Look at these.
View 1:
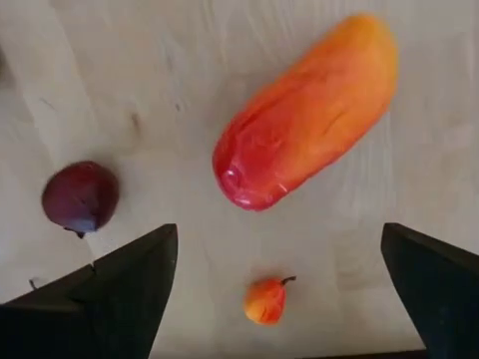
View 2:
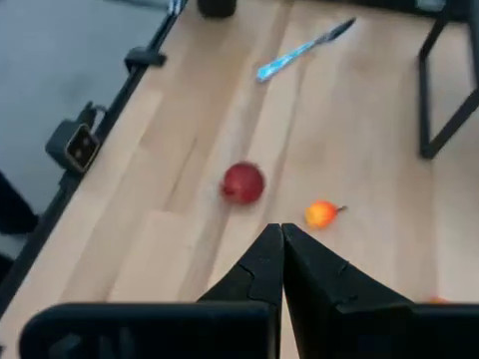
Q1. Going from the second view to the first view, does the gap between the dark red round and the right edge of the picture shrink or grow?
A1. Grow.

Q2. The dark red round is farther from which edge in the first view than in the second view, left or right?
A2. Right.

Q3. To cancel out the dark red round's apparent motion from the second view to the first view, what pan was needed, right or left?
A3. Left.

